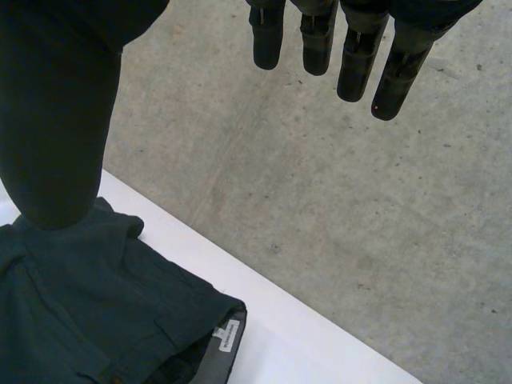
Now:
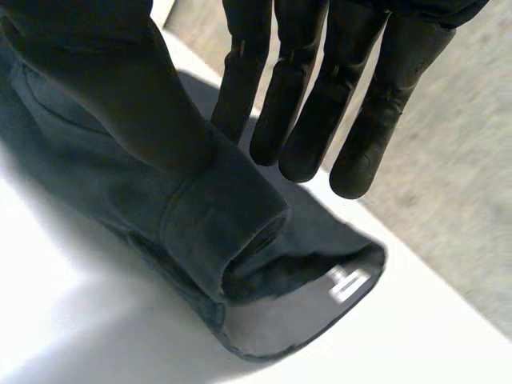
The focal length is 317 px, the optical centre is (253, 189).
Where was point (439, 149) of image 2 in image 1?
[286, 204]
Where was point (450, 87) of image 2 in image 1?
[283, 156]
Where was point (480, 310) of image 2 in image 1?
[343, 326]
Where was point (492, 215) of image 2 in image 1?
[333, 249]
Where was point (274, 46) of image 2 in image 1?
[140, 133]
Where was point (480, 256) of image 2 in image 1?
[333, 283]
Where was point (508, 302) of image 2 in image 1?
[359, 313]
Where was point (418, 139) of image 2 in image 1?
[269, 199]
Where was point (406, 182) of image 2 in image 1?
[269, 234]
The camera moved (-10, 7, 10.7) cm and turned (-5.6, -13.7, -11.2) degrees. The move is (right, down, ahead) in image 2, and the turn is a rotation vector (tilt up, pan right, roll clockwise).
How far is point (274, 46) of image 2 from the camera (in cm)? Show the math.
In image 1: (140, 133)
Lens distortion: small
With the camera's turn undone = (140, 133) rotated by (5.6, 13.7, 11.2) degrees = (233, 91)
Shift in y = 91 - 46 = 45 px
Pixels from centre = 91 - 189 = -98 px
Depth = (focal length * move down - pixels from centre * move ahead) / shift = (317 * 7 - (-98) * 10.7) / 45 = (2219 - (-1048.6)) / 45 = 3267.6 / 45 = 72.6 cm
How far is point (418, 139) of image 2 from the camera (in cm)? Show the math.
In image 1: (269, 199)
Lens distortion: small
With the camera's turn undone = (269, 199) rotated by (5.6, 13.7, 11.2) degrees = (348, 178)
Shift in x = 348 - 418 = -70 px
Pixels from centre = 348 - 253 = 95 px
Depth = (focal length * move right - pixels from centre * move ahead) / shift = (317 * (-10) - 95 * 10.7) / (-70) = (-3170 - 1016.5) / (-70) = -4186.5 / (-70) = 59.8 cm
